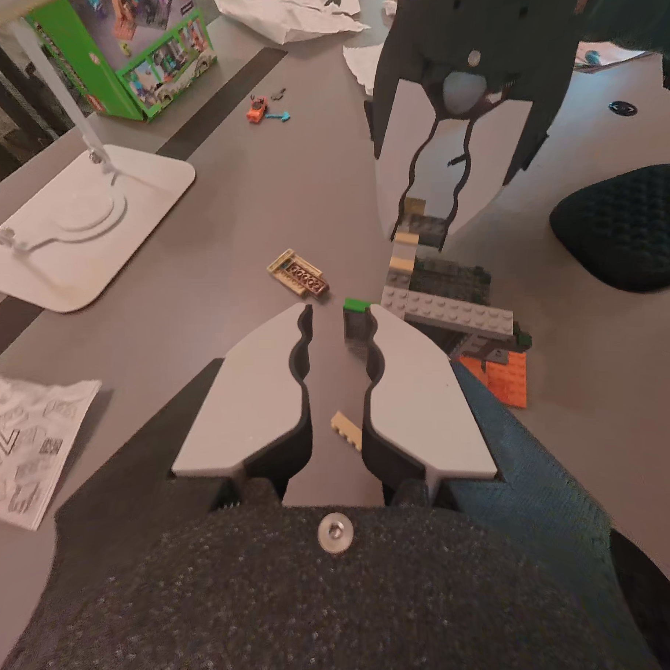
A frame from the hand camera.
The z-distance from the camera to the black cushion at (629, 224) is 0.282 m.
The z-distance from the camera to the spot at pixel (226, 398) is 0.079 m.
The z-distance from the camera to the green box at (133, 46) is 0.369 m.
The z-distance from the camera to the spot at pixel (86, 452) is 0.238 m.
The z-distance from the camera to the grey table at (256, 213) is 0.337 m.
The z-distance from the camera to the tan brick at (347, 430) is 0.232 m.
